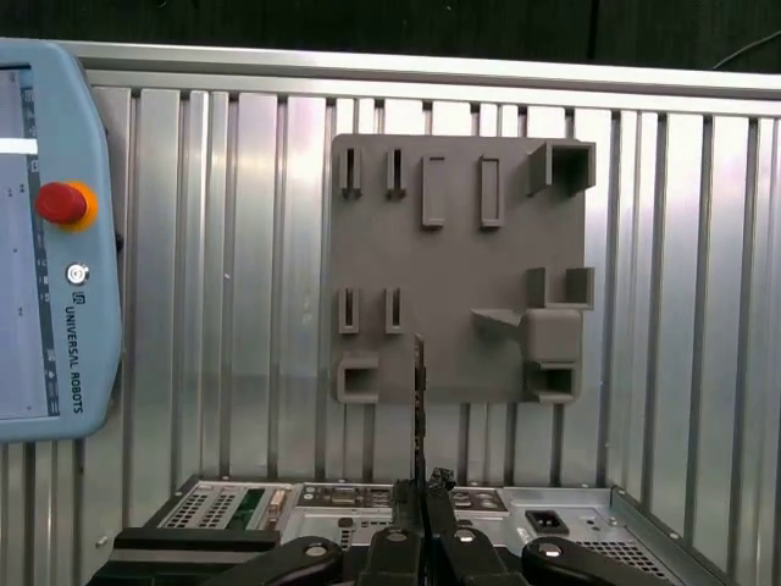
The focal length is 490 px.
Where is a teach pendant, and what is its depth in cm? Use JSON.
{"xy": [49, 244], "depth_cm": 35.2}
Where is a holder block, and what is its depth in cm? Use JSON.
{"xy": [464, 256], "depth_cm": 39.2}
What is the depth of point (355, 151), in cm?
36.6
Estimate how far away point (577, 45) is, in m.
1.209
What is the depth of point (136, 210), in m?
0.393
